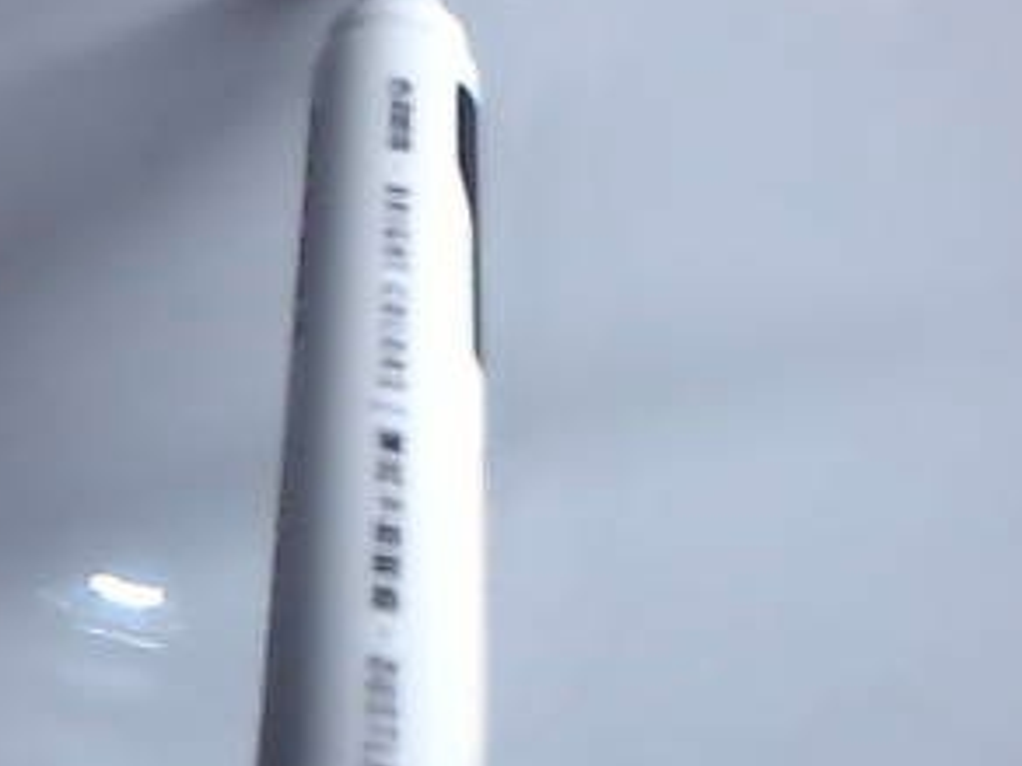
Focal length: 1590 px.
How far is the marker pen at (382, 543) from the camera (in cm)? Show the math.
True span ≈ 1.5 cm
Endpoints: (277, 534), (486, 553)
Span in the image = sqrt((486 - 277)^2 + (553 - 534)^2) = 210 px
Depth = focal length * true span / span in the image = 1590 * 1.5 / 210 = 11.4 cm
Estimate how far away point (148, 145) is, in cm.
19.1
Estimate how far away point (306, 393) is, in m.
0.116
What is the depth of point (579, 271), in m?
0.190
